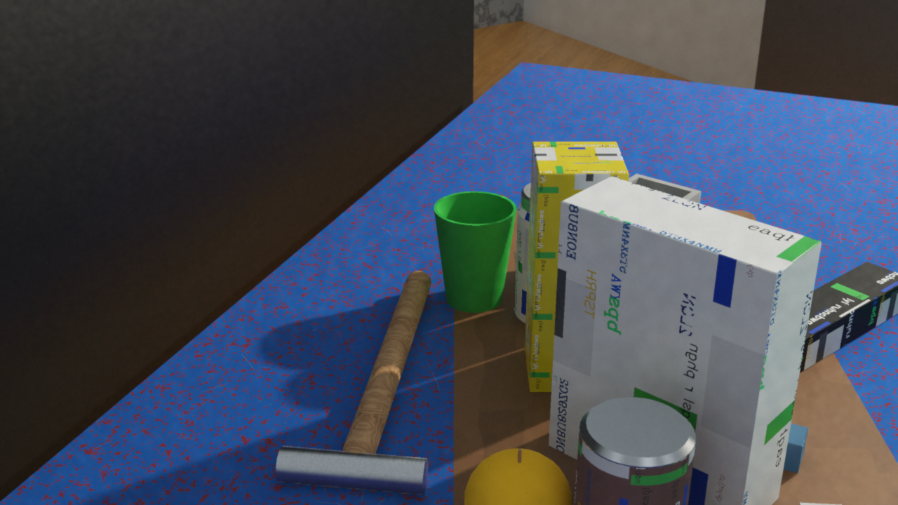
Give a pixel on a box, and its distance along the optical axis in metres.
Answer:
(849, 310), 0.993 metres

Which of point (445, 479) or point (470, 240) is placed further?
point (470, 240)

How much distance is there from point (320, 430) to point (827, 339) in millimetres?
453

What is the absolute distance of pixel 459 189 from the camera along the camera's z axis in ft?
4.359

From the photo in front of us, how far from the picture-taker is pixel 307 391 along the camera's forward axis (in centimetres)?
94.1

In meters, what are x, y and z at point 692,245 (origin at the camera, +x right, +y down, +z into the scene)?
(0.158, -0.004, 0.713)

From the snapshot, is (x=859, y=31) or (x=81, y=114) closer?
(x=81, y=114)

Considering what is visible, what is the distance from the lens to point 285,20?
4.094 feet

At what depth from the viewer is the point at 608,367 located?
2.620 feet

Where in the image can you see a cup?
(474, 247)

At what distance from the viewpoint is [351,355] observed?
991 mm

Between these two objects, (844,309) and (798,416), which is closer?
(798,416)

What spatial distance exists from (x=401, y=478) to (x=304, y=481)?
7.4cm

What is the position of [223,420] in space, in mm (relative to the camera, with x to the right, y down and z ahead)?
(-185, 138, 902)

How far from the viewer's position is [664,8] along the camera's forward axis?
4.294 metres

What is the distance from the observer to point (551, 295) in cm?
89.6

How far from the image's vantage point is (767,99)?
64.13 inches

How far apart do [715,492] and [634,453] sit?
122 mm
